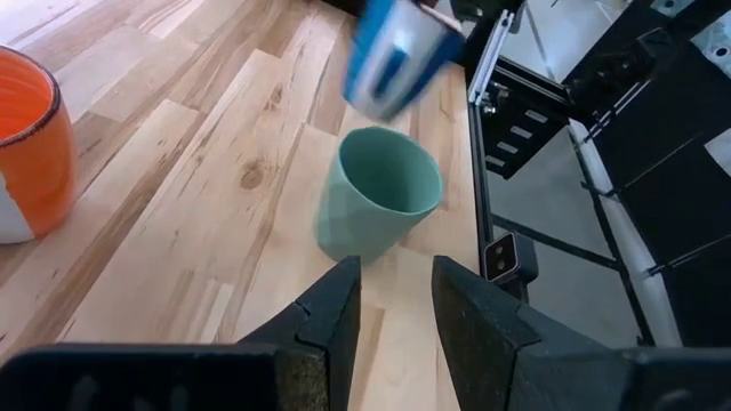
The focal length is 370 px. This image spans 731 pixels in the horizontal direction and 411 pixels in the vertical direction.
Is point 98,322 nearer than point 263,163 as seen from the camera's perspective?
Yes

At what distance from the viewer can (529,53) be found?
3.407 meters

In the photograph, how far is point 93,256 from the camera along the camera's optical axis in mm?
259

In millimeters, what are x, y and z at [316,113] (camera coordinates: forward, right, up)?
(439, -61, 113)

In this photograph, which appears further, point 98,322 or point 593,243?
point 593,243

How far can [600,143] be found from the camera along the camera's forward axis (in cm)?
263.6

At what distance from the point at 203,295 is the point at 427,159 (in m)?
0.206

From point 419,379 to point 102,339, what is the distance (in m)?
0.228

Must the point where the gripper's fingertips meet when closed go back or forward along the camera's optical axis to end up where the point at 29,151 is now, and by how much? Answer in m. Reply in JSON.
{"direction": "forward", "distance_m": 0.084}

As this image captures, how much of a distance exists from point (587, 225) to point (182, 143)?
7.581 feet

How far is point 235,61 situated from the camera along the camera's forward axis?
0.438 metres

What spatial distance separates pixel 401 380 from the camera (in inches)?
11.50

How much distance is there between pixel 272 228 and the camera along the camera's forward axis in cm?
32.7

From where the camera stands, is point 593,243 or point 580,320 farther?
point 593,243

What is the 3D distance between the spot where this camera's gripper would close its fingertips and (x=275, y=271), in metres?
0.216

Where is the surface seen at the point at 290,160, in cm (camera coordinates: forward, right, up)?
(38.1, -8.0, 5.0)

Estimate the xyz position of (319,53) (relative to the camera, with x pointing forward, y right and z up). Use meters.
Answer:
(0.516, -0.068, 0.218)

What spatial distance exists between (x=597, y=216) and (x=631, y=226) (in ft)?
0.886

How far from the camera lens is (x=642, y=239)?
2.218 metres

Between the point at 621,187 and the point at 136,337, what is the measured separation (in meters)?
2.824

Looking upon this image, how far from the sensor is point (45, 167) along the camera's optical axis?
20.9 centimetres

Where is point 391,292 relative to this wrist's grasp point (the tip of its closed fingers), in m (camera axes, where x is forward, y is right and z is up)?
(0.226, 0.011, -0.057)

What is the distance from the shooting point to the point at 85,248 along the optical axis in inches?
10.25

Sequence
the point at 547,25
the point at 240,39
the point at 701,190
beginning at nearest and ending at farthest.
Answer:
1. the point at 240,39
2. the point at 701,190
3. the point at 547,25

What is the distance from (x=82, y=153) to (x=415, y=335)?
0.316 m

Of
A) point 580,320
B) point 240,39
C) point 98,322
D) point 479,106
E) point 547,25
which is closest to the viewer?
point 98,322

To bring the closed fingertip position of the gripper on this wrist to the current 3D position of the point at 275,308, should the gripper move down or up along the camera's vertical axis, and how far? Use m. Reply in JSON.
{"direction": "down", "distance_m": 0.059}
